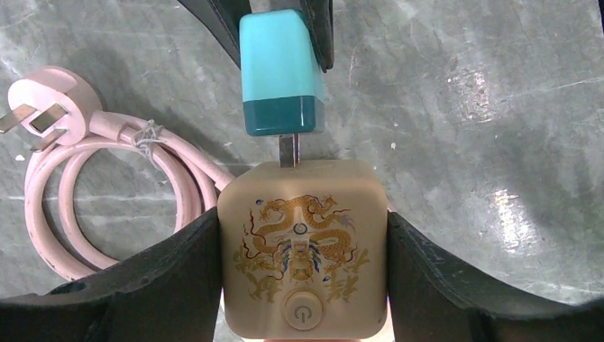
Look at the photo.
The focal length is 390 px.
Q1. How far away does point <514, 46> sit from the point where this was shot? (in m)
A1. 0.192 meters

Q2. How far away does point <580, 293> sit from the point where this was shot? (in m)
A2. 0.209 meters

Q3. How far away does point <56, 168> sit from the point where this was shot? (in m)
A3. 0.227 meters

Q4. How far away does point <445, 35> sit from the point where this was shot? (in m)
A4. 0.195 meters

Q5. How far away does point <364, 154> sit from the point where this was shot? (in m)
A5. 0.208 meters

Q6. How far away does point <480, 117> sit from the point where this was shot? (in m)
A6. 0.200 meters

